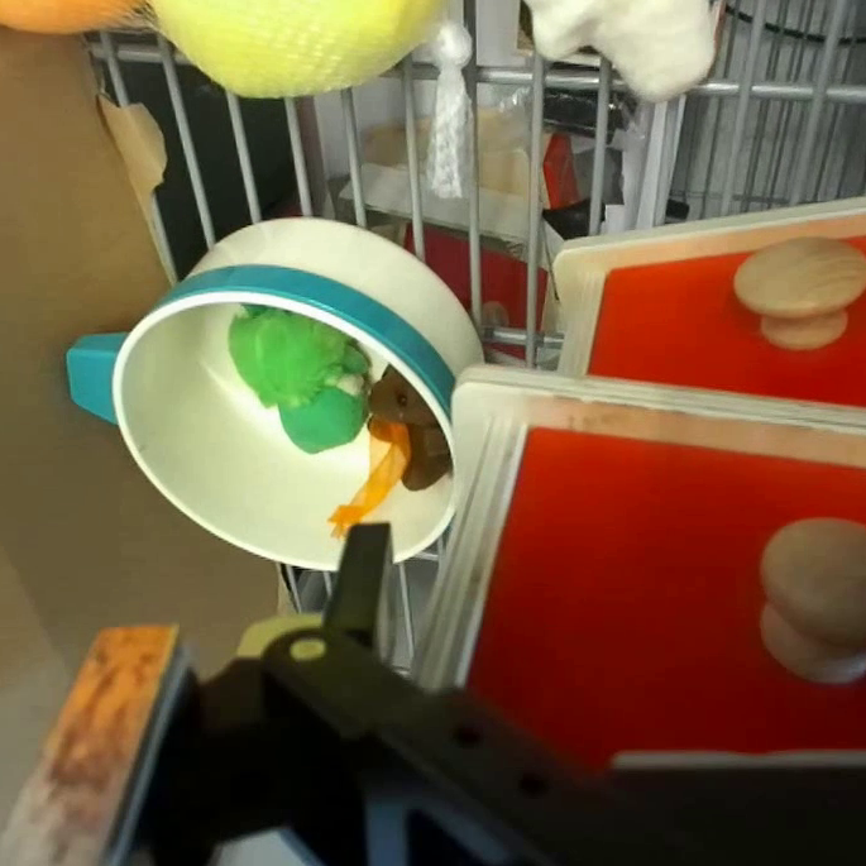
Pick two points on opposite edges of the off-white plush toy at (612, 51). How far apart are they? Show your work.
Actual size ≈ 4.7 cm
Edges: (536, 51), (716, 51)
Size in pixels = 716 − 536 = 180 px
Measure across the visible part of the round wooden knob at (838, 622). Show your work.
Actual size ≈ 2.7 cm
Edges: (837, 684), (840, 519)
Size in pixels = √((840 − 837)² + (684 − 519)²) = 165 px
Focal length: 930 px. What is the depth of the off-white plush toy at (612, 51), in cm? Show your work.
Depth = focal length × actual size / size in pixels = 930 × 4.7 / 180 = 24.3 cm
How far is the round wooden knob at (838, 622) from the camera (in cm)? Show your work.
Depth = focal length × actual size / size in pixels = 930 × 2.7 / 165 = 15.2 cm
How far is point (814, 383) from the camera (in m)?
0.24
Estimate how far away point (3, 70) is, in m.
0.28
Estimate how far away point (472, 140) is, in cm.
27.1
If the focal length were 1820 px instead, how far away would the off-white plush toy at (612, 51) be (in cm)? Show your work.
Depth = focal length × actual size / size in pixels = 1820 × 4.7 / 180 = 47.5 cm
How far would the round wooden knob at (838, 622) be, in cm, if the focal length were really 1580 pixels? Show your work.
Depth = focal length × actual size / size in pixels = 1580 × 2.7 / 165 = 25.9 cm
